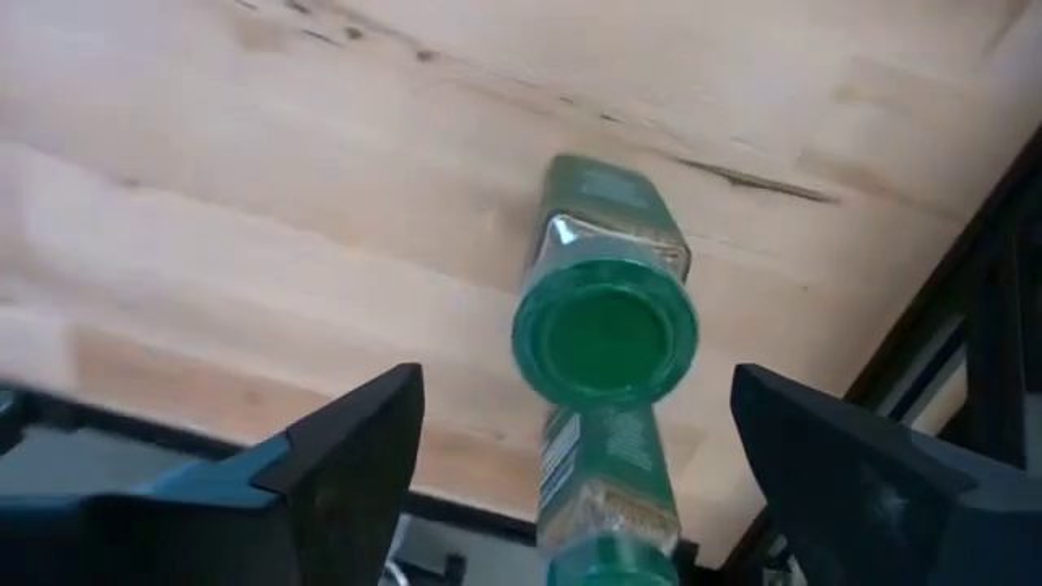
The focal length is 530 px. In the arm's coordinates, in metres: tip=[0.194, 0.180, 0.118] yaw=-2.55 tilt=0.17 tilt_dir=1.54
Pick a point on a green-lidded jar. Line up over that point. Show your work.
Green-lidded jar: pixel (606, 341)
Spot straight below the gripper: (583, 335)
Error right in the picture ≈ 0.006 m
Error up in the picture ≈ -0.002 m
Picture right, in the arm's axes = (cos(yaw), sin(yaw)) = (cos(-2.55), sin(-2.55)) = (-0.830, -0.558)
Picture up, in the arm's axes = (-sin(yaw), cos(yaw)) = (0.558, -0.830)
Move = error right · picture right + error up · picture up = 0.006 · (-0.830, -0.558) + (-0.002) · (0.558, -0.830) = (-0.006, -0.002) m
Target = tip + move = (0.194, 0.180) + (-0.006, -0.002) = (0.188, 0.178) m
Length of the move = √((-0.006)² + (-0.002)²) = 0.006 m
Lined up to begin with (within 0.02 m)? 0.006 < 0.02, so yes
